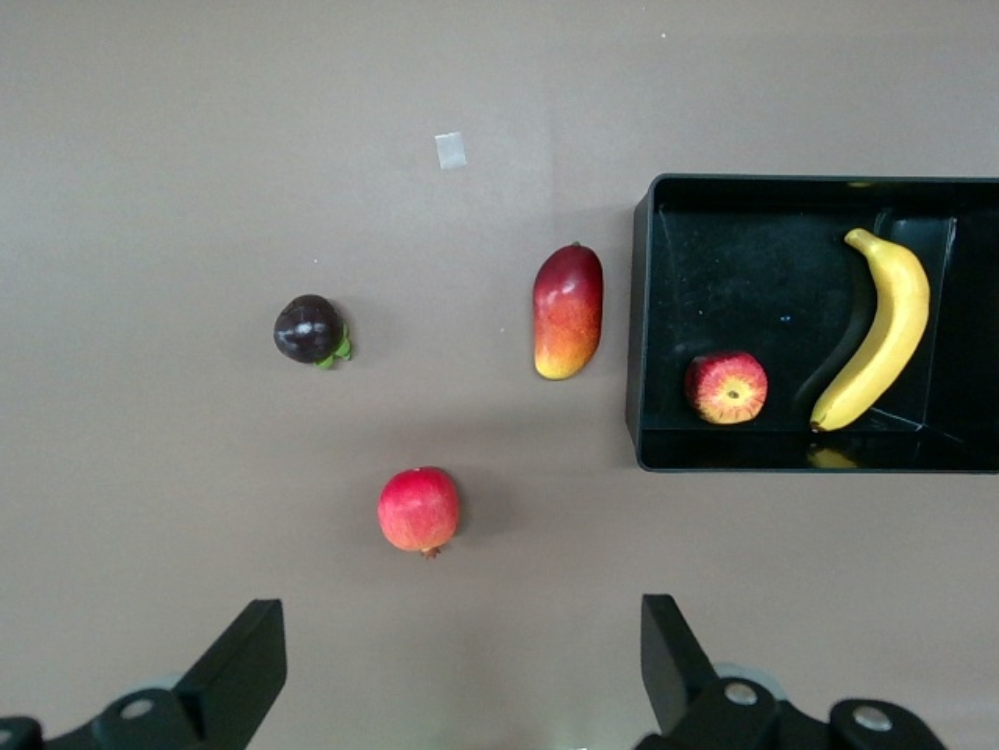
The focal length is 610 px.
**If horizontal pixel positions are counted from the image's right edge, is the apple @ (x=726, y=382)'s value larger or smaller than the gripper's?**
Smaller.

**If the gripper moves right in the camera's view, relative to the apple is it heading toward it or away from it?**
Toward it.

